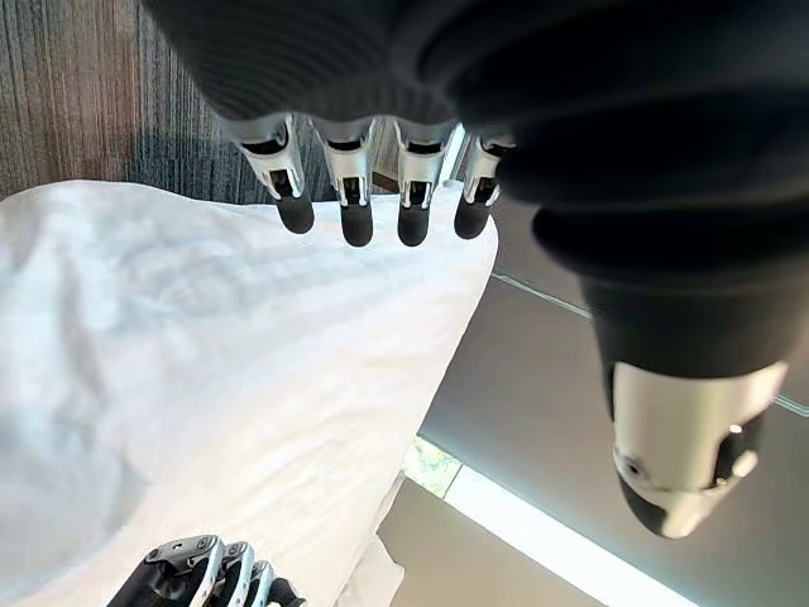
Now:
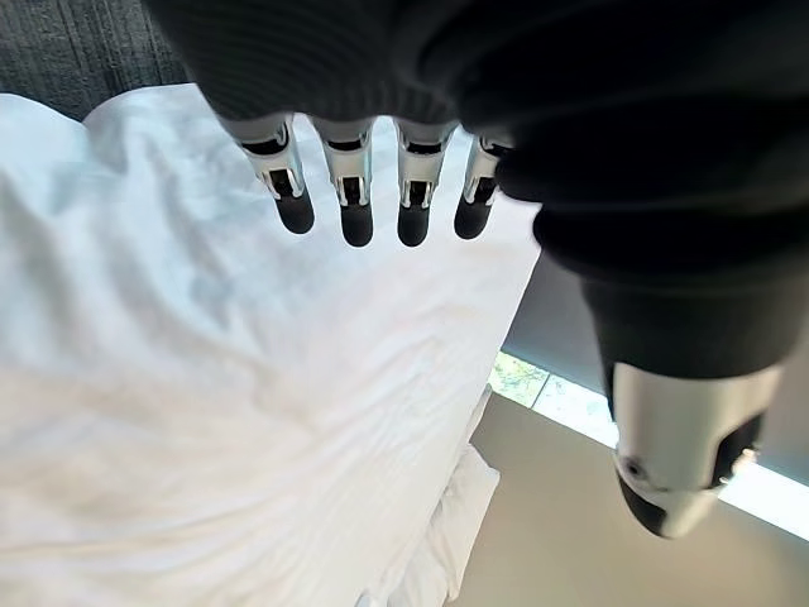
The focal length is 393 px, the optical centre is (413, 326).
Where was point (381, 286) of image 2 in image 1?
[278, 393]
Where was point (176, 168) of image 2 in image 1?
[84, 270]
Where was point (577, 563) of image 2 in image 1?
out of view
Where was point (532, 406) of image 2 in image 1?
[444, 496]
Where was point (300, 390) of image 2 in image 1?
[168, 499]
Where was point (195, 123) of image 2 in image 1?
[118, 223]
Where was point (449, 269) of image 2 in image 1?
[355, 374]
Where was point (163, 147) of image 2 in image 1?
[77, 247]
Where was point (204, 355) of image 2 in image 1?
[63, 466]
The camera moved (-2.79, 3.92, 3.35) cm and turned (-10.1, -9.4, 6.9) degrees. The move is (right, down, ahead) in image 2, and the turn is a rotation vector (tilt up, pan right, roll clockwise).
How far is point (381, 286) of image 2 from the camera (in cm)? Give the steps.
Same point in image 1: (278, 393)
Lens distortion: small
Without the rotation = (278, 393) rotated by (10.1, 9.4, -6.9) degrees = (353, 333)
Shift in y = 333 − 286 = 47 px
Pixels from centre = 333 − 326 = 7 px
Depth = (focal length × move down − pixels from centre × move ahead) ÷ shift = (393 × 3.92 − 7 × 3.35) ÷ 47 = (1540.56 − 23.45) ÷ 47 = 1517.11 ÷ 47 = 32.3 cm
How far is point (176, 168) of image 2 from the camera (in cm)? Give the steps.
Same point in image 1: (84, 270)
Lens distortion: small
Without the rotation = (84, 270) rotated by (10.1, 9.4, -6.9) degrees = (166, 241)
Shift in y = 241 − 168 = 73 px
Pixels from centre = 241 − 326 = -85 px
Depth = (focal length × move down − pixels from centre × move ahead) ÷ shift = (393 × 3.92 − (-85) × 3.35) ÷ 73 = (1540.56 − (-284.75)) ÷ 73 = 1825.31 ÷ 73 = 25.0 cm
